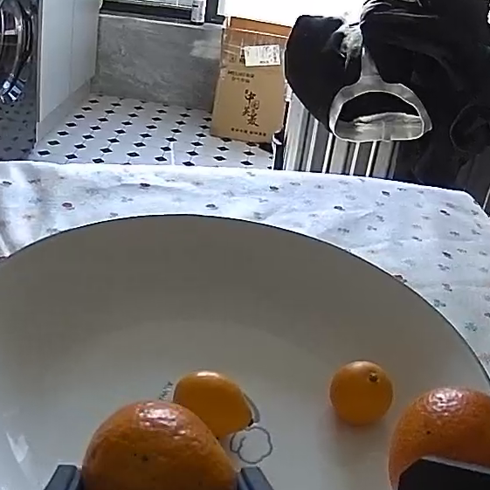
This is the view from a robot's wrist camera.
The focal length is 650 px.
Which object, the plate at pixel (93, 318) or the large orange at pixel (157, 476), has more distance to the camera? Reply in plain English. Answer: I'd go with the plate.
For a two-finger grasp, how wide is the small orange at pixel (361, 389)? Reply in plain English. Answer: Something like 2.5cm.
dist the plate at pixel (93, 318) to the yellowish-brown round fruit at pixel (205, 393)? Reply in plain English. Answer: My estimate is 6.4cm.
